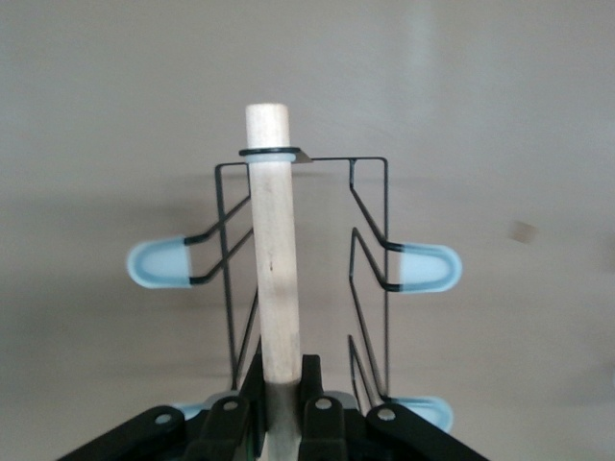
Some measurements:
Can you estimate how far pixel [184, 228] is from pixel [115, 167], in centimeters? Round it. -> 9 cm
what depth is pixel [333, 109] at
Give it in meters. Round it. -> 0.39 m
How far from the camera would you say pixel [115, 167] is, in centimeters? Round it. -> 38 cm
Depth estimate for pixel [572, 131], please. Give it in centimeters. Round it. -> 43 cm
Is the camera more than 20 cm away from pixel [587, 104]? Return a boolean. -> true
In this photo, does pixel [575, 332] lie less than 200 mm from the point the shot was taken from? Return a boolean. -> false
